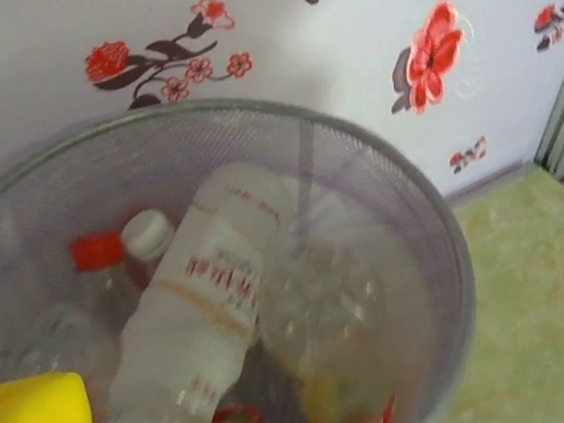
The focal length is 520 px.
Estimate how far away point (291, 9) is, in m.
0.404
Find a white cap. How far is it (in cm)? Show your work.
Position in the image: (146, 234)
Edges: (129, 254), (167, 217)
Apparent size = √((167 − 129)² + (254 − 217)²) = 53 px
True size ≈ 3.5 cm
Distance from the camera = focal length × true size ÷ apparent size = 520 × 3.5 ÷ 53 = 34.3 cm
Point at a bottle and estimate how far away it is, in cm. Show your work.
Position in the image: (185, 338)
Edges: (126, 326), (242, 365)
Apparent size = √((242 − 126)² + (365 − 326)²) = 122 px
True size ≈ 6.5 cm
Distance from the camera = focal length × true size ÷ apparent size = 520 × 6.5 ÷ 122 = 27.7 cm
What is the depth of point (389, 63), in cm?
49.9
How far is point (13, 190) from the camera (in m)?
0.288
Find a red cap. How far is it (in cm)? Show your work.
Position in the image: (96, 252)
Edges: (93, 235), (101, 267)
Apparent size = √((101 − 93)² + (267 − 235)²) = 33 px
True size ≈ 2.2 cm
Distance from the camera = focal length × true size ÷ apparent size = 520 × 2.2 ÷ 33 = 34.7 cm
